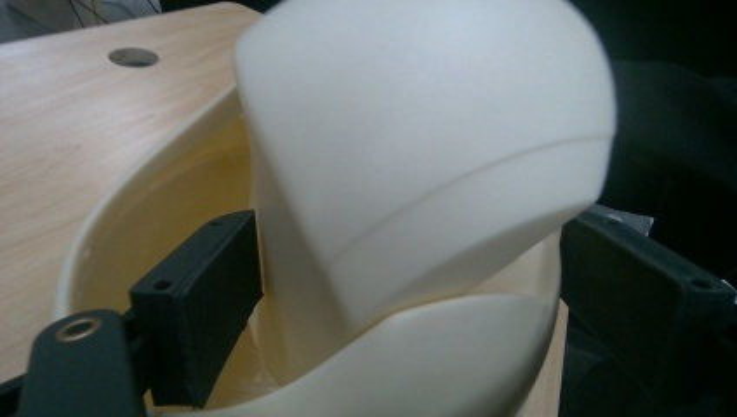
Input: Is it the spot at (x=19, y=94) or the spot at (x=197, y=268) that's farther from the camera?
Output: The spot at (x=19, y=94)
Input: How much is the distance from the spot at (x=228, y=320) to the spot at (x=506, y=66)?
Output: Roughly 8.0 cm
Input: The spot at (x=506, y=66) or the spot at (x=190, y=190), which one's closer?
Output: The spot at (x=506, y=66)
Input: Camera distance of the spot at (x=226, y=280)?
Output: Roughly 7.9 cm
Input: From where the camera is, is the spot at (x=49, y=256) the more distant one compared to the spot at (x=228, y=320)?
Output: Yes
